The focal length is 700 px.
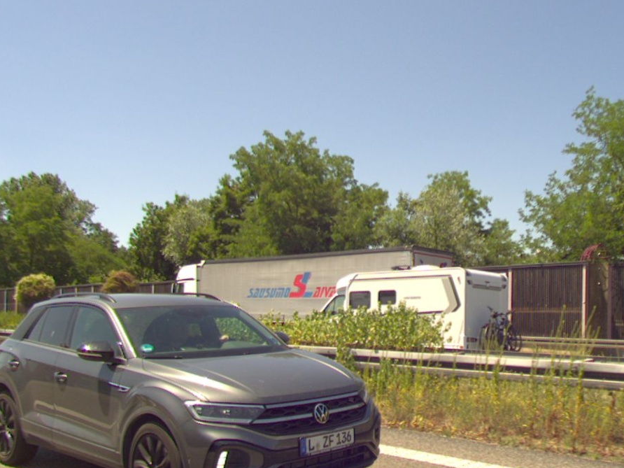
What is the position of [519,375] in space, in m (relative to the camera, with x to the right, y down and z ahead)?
(2.54, 1.67, 8.21)

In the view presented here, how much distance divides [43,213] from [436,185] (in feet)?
159

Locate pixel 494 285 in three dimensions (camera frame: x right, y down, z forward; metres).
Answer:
(4.78, 1.28, 17.76)

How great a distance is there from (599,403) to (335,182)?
138 ft

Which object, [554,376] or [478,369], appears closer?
[554,376]

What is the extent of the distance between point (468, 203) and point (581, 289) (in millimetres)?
30306

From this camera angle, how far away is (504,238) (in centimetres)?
4439

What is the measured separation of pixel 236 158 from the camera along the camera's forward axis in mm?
47733

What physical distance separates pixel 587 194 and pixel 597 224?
1375mm

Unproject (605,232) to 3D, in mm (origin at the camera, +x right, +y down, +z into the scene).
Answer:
(12905, -85, 29604)

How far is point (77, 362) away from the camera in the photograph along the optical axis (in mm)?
7241

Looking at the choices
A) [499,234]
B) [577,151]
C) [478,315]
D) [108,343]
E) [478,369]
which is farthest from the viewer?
[499,234]

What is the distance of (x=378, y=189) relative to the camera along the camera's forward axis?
50.5 metres

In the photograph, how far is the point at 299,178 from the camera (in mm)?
42837

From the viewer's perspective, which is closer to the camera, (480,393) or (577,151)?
(480,393)

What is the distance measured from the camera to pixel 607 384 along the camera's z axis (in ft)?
24.6

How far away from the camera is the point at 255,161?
44637 millimetres

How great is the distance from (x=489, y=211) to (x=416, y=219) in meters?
5.31

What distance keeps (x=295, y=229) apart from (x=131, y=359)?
38.3 meters

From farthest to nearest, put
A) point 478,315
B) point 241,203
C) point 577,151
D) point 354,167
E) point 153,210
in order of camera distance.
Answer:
point 153,210
point 241,203
point 354,167
point 577,151
point 478,315

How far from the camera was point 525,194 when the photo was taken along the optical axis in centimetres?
3116

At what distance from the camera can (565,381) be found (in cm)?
733

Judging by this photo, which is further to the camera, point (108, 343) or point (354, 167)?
point (354, 167)
